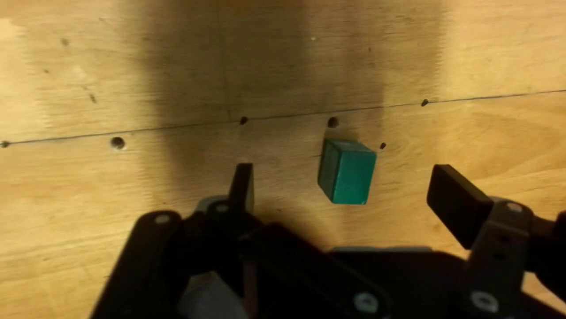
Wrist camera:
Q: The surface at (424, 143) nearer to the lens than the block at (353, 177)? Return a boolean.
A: false
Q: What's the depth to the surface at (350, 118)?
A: 25.2 cm
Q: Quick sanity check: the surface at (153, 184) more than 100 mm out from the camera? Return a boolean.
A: true
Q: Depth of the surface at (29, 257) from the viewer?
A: 23.9 cm
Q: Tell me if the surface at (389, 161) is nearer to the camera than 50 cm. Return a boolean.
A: true
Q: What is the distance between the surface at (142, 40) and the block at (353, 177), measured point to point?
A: 16.9 cm
